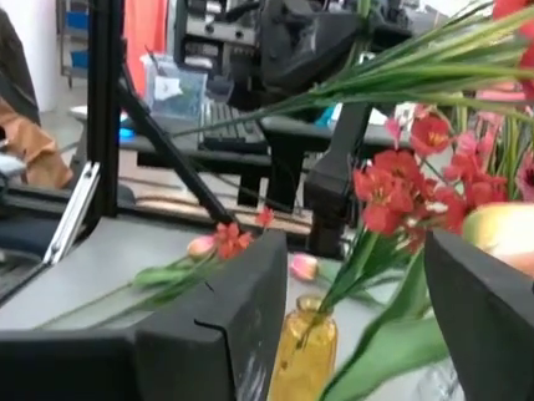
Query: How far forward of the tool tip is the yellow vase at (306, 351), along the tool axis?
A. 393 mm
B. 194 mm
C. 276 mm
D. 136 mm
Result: B. 194 mm
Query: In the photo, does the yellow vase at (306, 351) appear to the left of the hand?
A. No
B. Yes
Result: B. Yes
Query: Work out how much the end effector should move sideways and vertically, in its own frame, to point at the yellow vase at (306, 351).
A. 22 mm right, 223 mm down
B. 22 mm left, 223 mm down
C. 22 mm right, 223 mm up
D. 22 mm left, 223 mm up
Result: B. 22 mm left, 223 mm down
